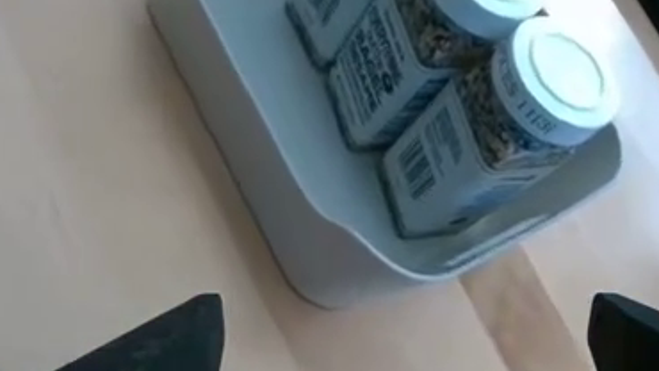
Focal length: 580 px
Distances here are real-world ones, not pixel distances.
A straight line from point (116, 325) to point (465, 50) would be 16 cm long.
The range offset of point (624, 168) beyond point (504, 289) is 7 cm.
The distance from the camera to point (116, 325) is 22 cm.
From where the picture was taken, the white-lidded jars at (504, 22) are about 19 cm away.
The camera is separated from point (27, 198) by 22 cm.
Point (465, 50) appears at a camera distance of 21 cm.
